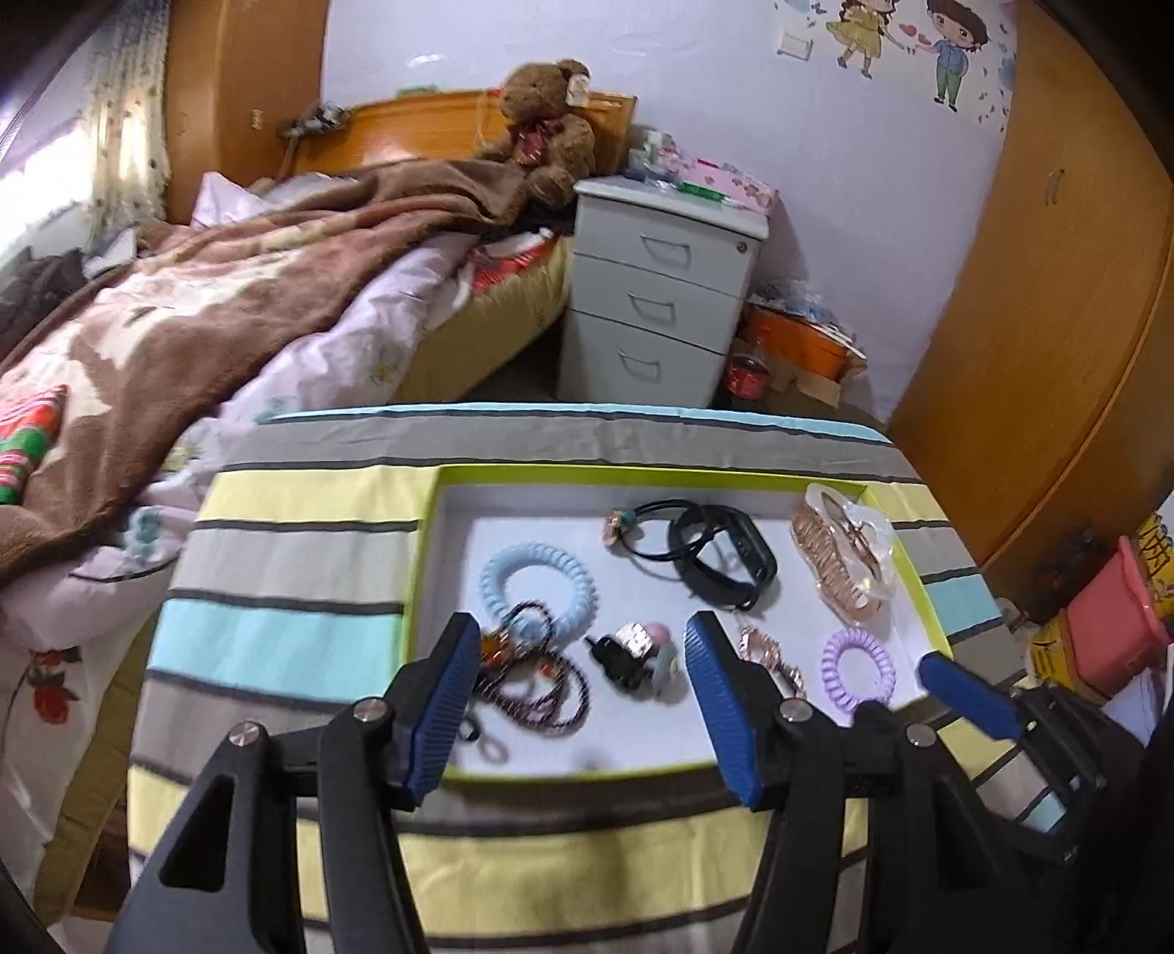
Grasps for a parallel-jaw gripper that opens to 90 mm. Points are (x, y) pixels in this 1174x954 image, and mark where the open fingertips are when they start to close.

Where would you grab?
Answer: [[620, 735], [635, 595]]

